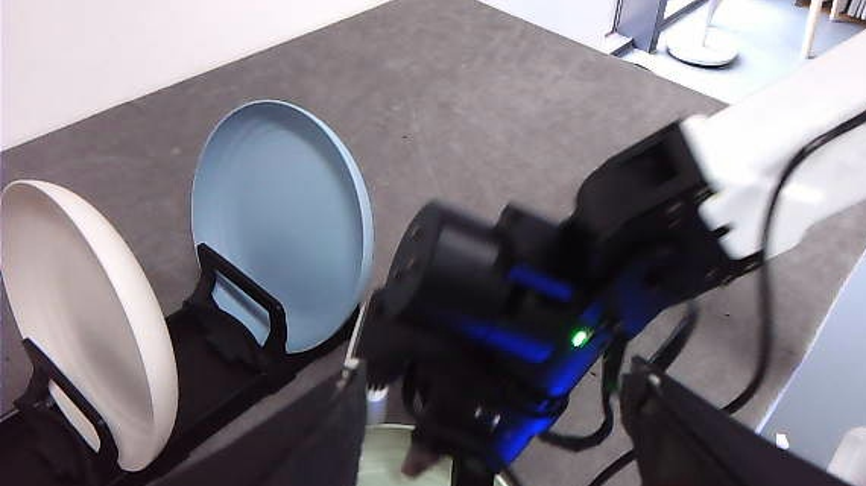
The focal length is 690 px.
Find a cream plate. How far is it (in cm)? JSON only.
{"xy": [76, 318], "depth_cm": 50.1}
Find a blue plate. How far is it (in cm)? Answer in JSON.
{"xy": [284, 234], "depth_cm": 57.9}
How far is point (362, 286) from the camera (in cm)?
51.7
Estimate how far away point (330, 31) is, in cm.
105.8
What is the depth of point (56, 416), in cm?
50.1
